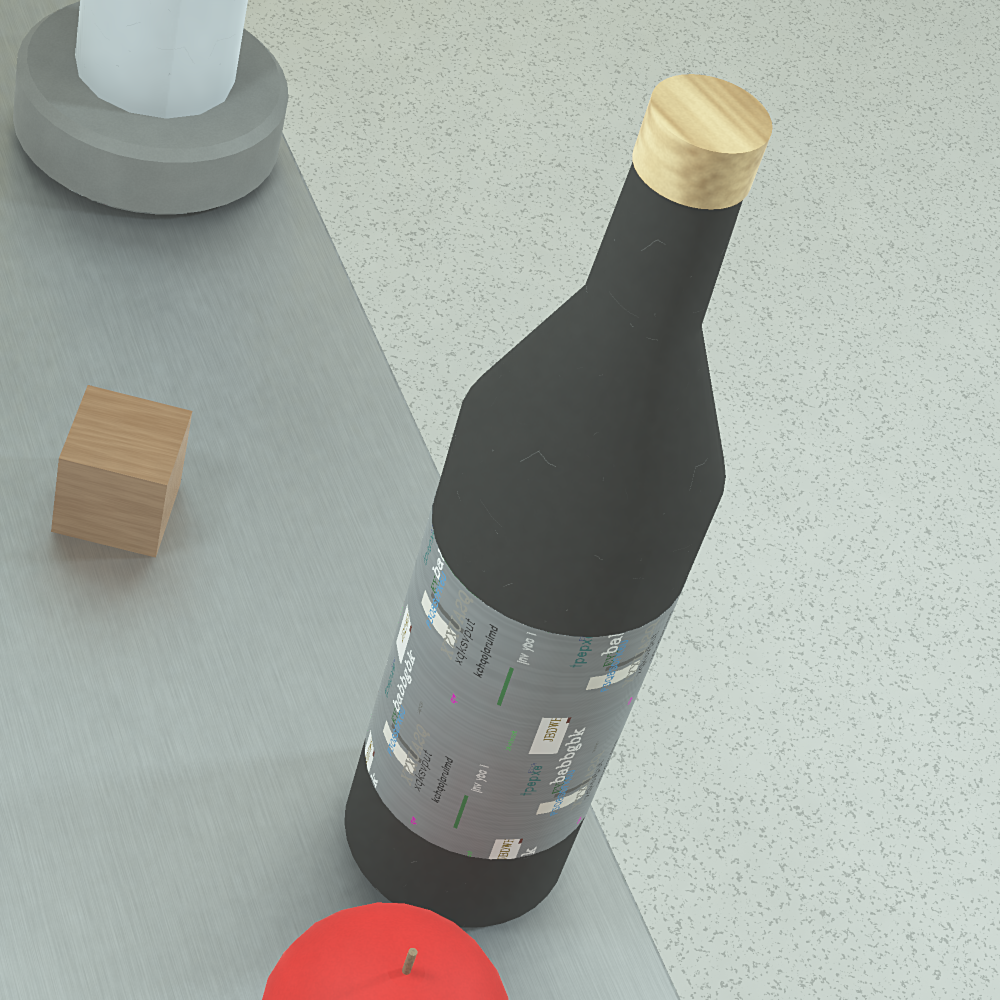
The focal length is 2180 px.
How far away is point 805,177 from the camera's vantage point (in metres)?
2.159

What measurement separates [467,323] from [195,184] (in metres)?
1.008

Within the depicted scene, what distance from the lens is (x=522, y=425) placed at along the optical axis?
1.868ft

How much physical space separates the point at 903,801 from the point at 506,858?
1016 mm

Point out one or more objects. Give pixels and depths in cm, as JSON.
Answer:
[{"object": "bottle", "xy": [559, 541], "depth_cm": 57.2}]

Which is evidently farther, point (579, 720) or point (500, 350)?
point (500, 350)

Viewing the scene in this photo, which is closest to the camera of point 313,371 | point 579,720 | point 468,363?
point 579,720

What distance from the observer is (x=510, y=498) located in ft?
1.882

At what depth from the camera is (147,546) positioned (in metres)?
0.779

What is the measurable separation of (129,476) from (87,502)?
23 millimetres

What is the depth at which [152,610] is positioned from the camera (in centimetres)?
76.6

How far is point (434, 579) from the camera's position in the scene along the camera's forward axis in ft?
2.019

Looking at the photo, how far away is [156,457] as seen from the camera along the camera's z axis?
76.3 cm

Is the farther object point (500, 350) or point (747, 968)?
point (500, 350)

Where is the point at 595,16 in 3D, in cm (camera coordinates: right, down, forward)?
(10.0, -50.5, 227.2)

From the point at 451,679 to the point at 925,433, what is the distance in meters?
1.370

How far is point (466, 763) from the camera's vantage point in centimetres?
64.5

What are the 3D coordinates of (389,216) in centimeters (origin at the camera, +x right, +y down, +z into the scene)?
(-10.0, -25.7, 197.7)
